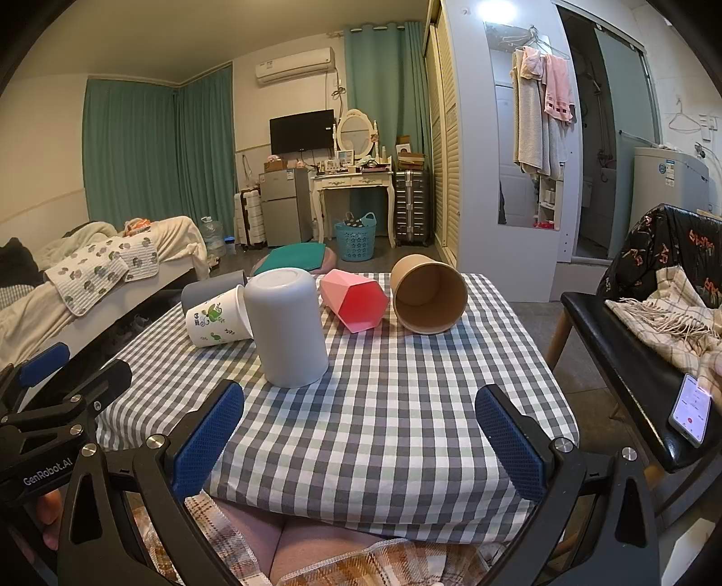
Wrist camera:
between the light grey cup located at (287, 327) and the brown paper cup located at (429, 294) which is further from camera
1: the brown paper cup
2: the light grey cup
1
Going by depth from the camera, is the counter located at (397, 424) the nearer one relative to the pink faceted cup located at (354, 300)?
1: No
2: Yes
2
Say the depth of the spot at (134, 360).
1: 17.5cm
2: 29.0cm
2
From where the camera is, is the spot at (251, 247) the more distant one compared to the spot at (212, 274)?
1: No
2: Yes
2
Say the depth of the spot at (342, 146).
1: 950.0cm
2: 485.6cm
3: 126.9cm
4: 248.2cm
4
What distance is the spot at (136, 246) from the camera at?
1: 67.3cm
2: 108.6cm
2
Please tell me whether the spot at (349, 135) or the spot at (558, 245) is farther from the camera.
1: the spot at (558, 245)
2: the spot at (349, 135)
2
